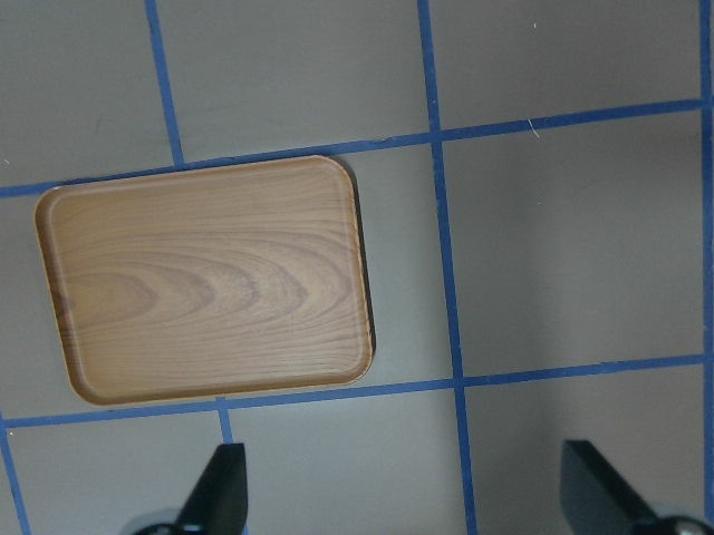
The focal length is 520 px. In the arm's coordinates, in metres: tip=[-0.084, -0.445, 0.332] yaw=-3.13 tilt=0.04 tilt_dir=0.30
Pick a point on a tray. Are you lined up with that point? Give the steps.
Tray: pixel (213, 280)
Where the gripper would land: (390, 284)
Gap right in the image ≈ -0.172 m
Gap up in the image ≈ 0.008 m
Image right, in the arm's axes = (cos(yaw), sin(yaw)) = (cos(-3.13), sin(-3.13)) = (-1.000, -0.012)
Image up, in the arm's axes = (-sin(yaw), cos(yaw)) = (0.012, -1.000)
Move = gap right × image right + gap up × image up = -0.172 × (-1.000, -0.012) + 0.008 × (0.012, -1.000) = (0.172, -0.006) m
Goal = tip + move = (-0.084, -0.445) + (0.172, -0.006) = (0.088, -0.451) m
Distance to move = √(0.172² + (-0.006)²) = 0.172 m
Lined up (within 0.02 m)? 0.172 ≥ 0.02, so no
